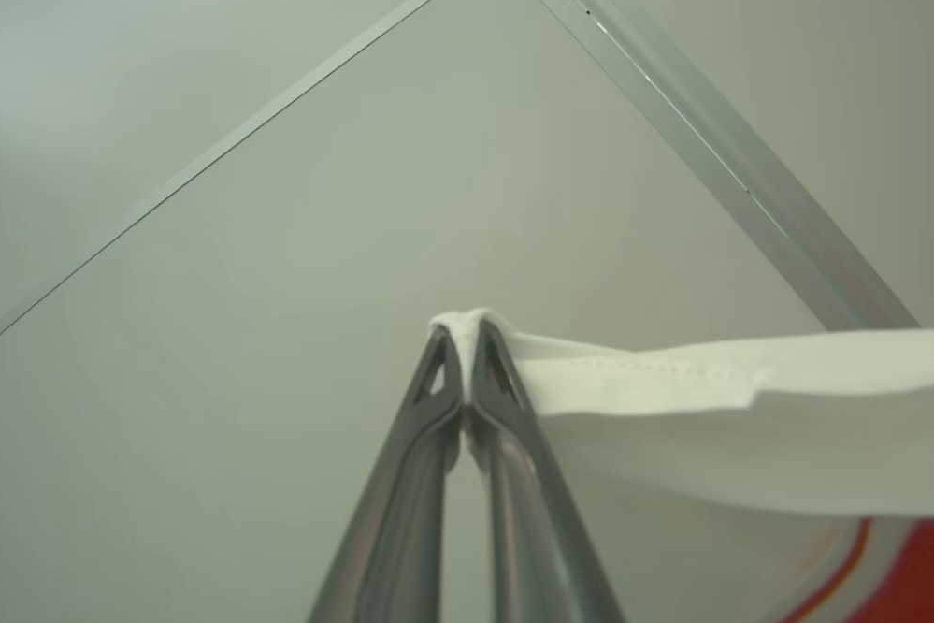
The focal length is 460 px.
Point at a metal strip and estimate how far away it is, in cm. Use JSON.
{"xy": [731, 177], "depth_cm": 47.8}
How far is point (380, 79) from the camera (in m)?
0.55
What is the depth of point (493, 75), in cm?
53.0
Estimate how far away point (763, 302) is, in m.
0.46
